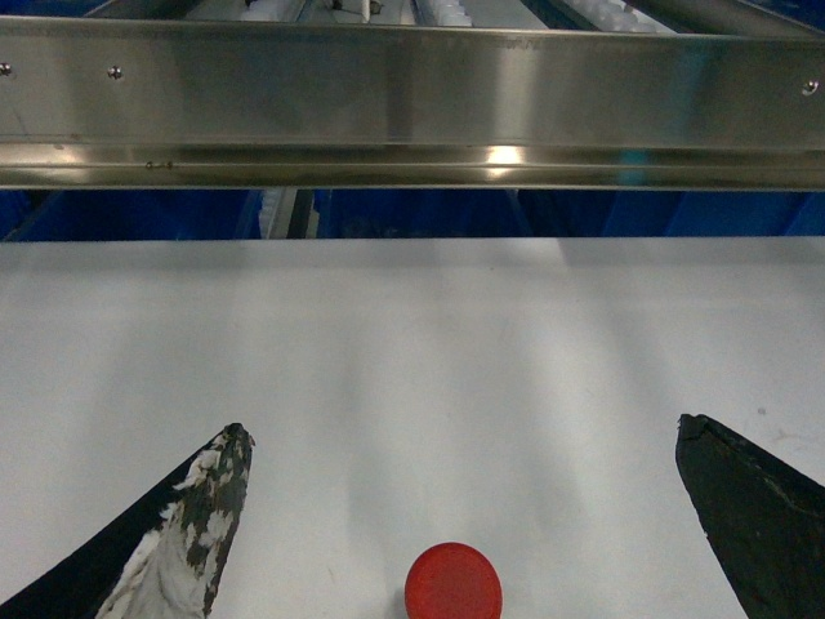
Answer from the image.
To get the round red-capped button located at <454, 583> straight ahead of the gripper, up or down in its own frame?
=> down
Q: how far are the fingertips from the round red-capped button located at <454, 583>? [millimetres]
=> 125 millimetres
